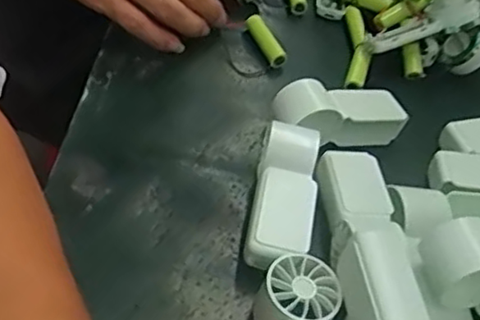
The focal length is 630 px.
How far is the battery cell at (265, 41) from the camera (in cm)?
52.0
